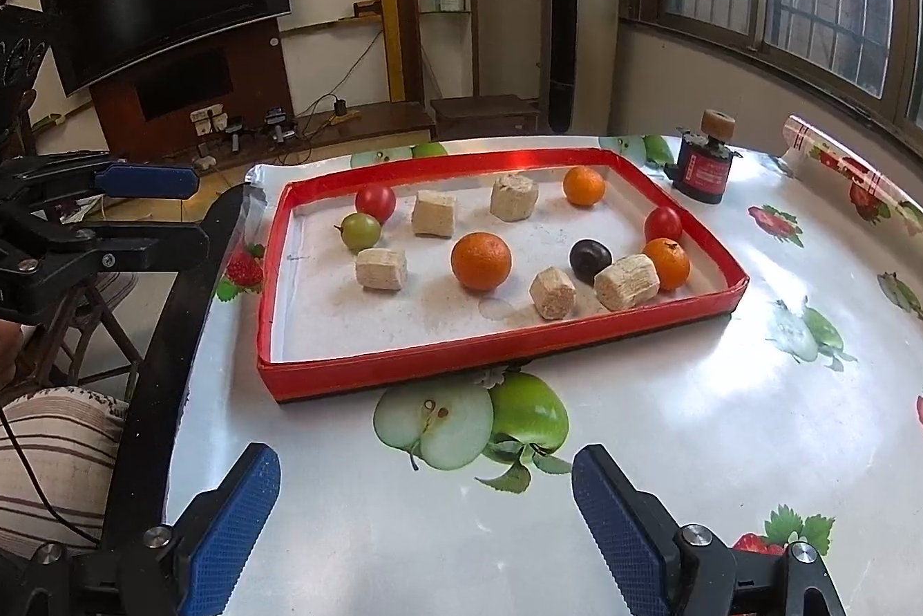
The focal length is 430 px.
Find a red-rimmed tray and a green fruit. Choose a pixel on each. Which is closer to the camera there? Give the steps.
Red-rimmed tray: at (329, 335), depth ≈ 24.1 cm
Green fruit: at (441, 420), depth ≈ 20.1 cm
Comparison: 20.1 < 24.1
Closer: green fruit
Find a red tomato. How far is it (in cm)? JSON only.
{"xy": [376, 198], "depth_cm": 30.4}
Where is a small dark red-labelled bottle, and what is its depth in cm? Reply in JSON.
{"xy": [702, 170], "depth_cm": 32.5}
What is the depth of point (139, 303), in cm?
148.1
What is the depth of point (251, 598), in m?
0.141
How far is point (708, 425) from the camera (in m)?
0.183
